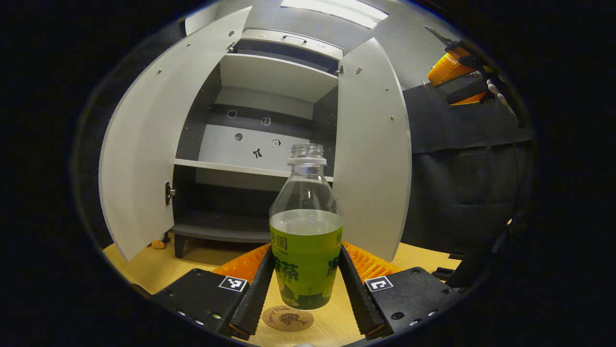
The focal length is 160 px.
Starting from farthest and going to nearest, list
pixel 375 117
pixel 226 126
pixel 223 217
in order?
1. pixel 226 126
2. pixel 223 217
3. pixel 375 117

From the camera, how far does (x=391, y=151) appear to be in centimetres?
27.5

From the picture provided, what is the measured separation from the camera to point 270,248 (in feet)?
0.406

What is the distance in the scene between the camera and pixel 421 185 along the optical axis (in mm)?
935

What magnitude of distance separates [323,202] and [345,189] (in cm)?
30.4

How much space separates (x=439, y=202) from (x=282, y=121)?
1.181 metres

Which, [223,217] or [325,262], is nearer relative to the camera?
[325,262]

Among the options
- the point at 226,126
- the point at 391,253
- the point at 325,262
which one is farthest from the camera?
the point at 226,126

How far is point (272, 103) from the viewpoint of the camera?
2.008 feet

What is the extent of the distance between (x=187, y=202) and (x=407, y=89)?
1753 mm

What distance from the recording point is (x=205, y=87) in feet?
1.043

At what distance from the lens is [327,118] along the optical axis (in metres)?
0.561

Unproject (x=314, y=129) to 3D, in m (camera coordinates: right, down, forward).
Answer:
(0.012, -0.235, 0.661)

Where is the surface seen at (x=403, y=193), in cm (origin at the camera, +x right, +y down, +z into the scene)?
(16.4, 3.6, 24.1)

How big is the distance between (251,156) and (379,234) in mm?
547

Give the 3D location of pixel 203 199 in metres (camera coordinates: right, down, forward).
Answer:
(-0.413, 0.100, 0.488)

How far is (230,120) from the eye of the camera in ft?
1.775

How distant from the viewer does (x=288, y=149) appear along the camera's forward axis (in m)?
0.663

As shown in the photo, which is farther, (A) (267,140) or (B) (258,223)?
(A) (267,140)

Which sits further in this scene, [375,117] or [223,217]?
[223,217]

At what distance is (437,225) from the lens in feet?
2.635

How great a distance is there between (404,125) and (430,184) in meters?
0.950

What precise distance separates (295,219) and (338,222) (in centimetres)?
3.0
